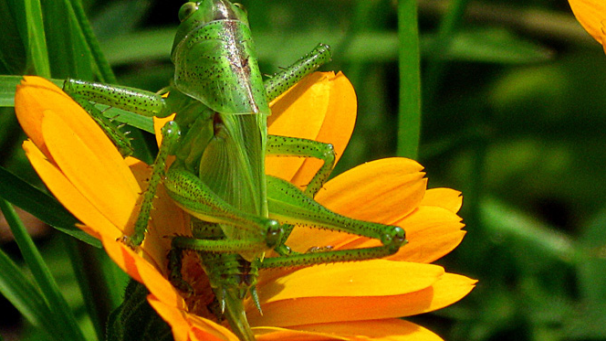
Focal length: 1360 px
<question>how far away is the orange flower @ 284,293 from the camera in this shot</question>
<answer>0.14 m</answer>
